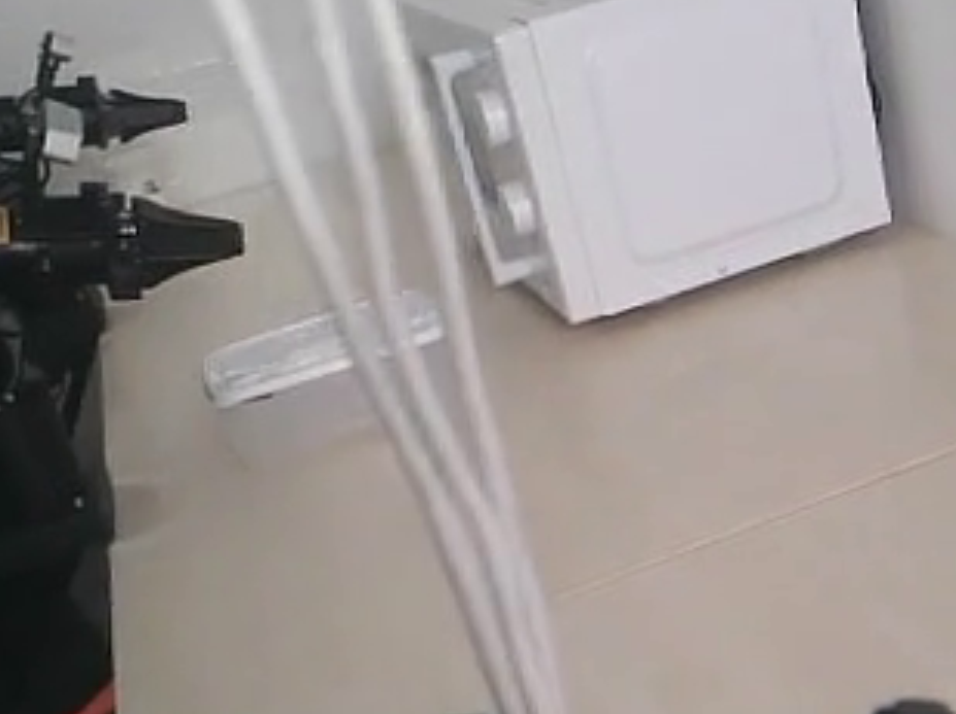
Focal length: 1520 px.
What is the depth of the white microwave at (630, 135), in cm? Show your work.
Actual size ≈ 34.6 cm
Edges: (455, 169), (871, 90)
Size in the image = √((871 − 455)² + (169 − 90)²) = 423 px
Depth = focal length × actual size / size in the image = 1520 × 34.6 / 423 = 124.3 cm
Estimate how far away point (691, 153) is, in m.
1.182
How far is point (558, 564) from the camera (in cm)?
88.2
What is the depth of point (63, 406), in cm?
115.0
